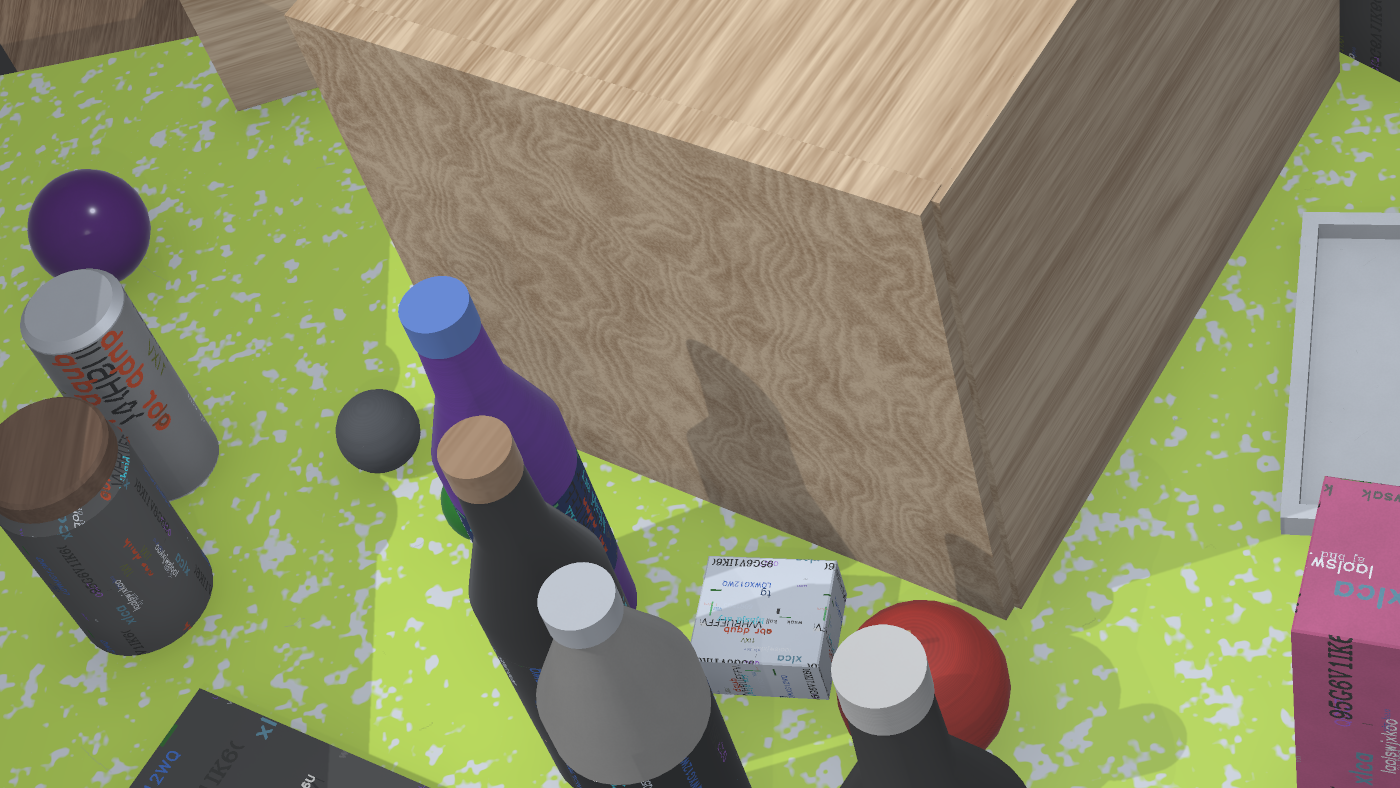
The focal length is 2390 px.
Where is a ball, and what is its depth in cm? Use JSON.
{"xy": [378, 431], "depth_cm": 119.2}
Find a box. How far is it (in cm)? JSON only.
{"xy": [769, 626], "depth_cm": 108.1}
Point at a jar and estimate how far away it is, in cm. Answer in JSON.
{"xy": [99, 528], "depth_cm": 110.4}
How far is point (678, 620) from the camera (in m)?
1.130
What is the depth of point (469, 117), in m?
1.001
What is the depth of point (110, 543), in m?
1.114
